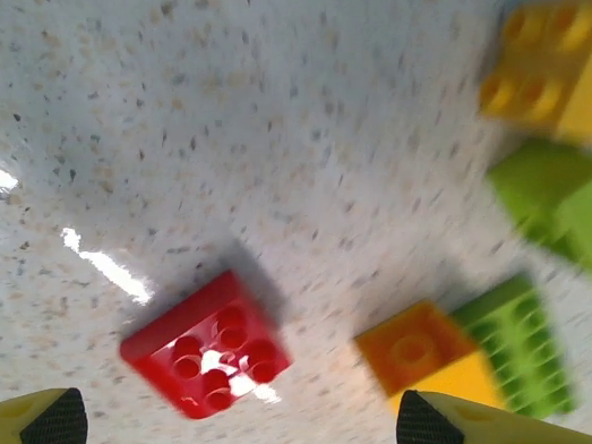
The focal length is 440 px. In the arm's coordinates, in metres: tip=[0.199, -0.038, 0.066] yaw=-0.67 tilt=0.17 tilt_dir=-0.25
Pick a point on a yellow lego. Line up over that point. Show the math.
Yellow lego: at (541, 87)
Spot straight below the gripper: (220, 312)
Error right in the picture: about 0.080 m
Error up in the picture: about 0.061 m
Picture right, in the arm's axes = (cos(yaw), sin(yaw)) = (cos(-0.67), sin(-0.67)) = (0.784, -0.621)
Picture up, in the arm's axes = (-sin(yaw), cos(yaw)) = (0.621, 0.784)
Move = error right * picture right + error up * picture up = 0.080 * (0.784, -0.621) + 0.061 * (0.621, 0.784) = (0.101, -0.002) m
New position = tip + move = (0.199, -0.038) + (0.101, -0.002) = (0.300, -0.040) m
Length of the move = sqrt(0.101^2 + (-0.002)^2) = 0.101 m
Lined up already (within 0.02 m)? 0.101 >= 0.02, so no
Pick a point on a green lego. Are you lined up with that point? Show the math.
Green lego: at (505, 319)
Spot straight below the gripper: (220, 312)
Error right in the picture: about 0.101 m
Error up in the picture: about -0.017 m
Picture right, in the arm's axes = (cos(yaw), sin(yaw)) = (cos(-0.67), sin(-0.67)) = (0.784, -0.621)
Picture up, in the arm's axes = (-sin(yaw), cos(yaw)) = (0.621, 0.784)
Move = error right * picture right + error up * picture up = 0.101 * (0.784, -0.621) + (-0.017) * (0.621, 0.784) = (0.069, -0.076) m
New position = tip + move = (0.199, -0.038) + (0.069, -0.076) = (0.268, -0.114) m
Length of the move = sqrt(0.069^2 + (-0.076)^2) = 0.103 m
Lined up (within 0.02 m)? 0.103 >= 0.02, so no
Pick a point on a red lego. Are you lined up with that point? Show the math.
Red lego: at (206, 352)
Spot straight below the gripper: (220, 312)
Error right in the picture: about -0.005 m
Error up in the picture: about -0.013 m
Picture right, in the arm's axes = (cos(yaw), sin(yaw)) = (cos(-0.67), sin(-0.67)) = (0.784, -0.621)
Picture up, in the arm's axes = (-sin(yaw), cos(yaw)) = (0.621, 0.784)
Move = error right * picture right + error up * picture up = -0.005 * (0.784, -0.621) + (-0.013) * (0.621, 0.784) = (-0.012, -0.007) m
New position = tip + move = (0.199, -0.038) + (-0.012, -0.007) = (0.187, -0.045) m
Length of the move = sqrt((-0.012)^2 + (-0.007)^2) = 0.014 m
Lined up (within 0.02 m)? 0.014 < 0.02, so yes
